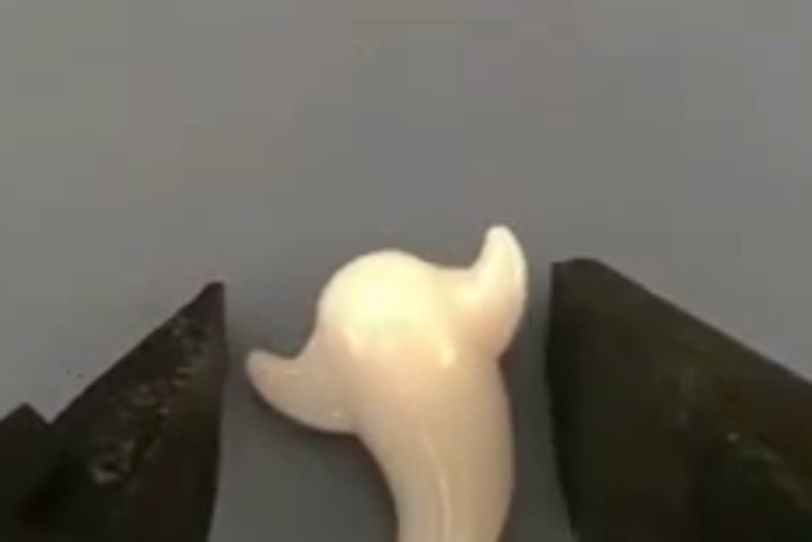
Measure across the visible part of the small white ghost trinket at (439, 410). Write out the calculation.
Physical size ≈ 2.6 cm
Edges: (355, 259), (503, 525)
Size in pixels = √((503 - 355)² + (525 - 259)²) = 304 px
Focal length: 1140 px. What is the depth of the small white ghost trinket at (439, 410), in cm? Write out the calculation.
Distance = focal length × physical size / size in pixels = 1140 × 2.6 / 304 = 9.8 cm
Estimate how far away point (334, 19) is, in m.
0.115
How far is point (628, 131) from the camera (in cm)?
11.2
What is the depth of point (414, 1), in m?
0.115
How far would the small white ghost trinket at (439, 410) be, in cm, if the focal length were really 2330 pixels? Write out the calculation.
Distance = focal length × physical size / size in pixels = 2330 × 2.6 / 304 = 19.9 cm
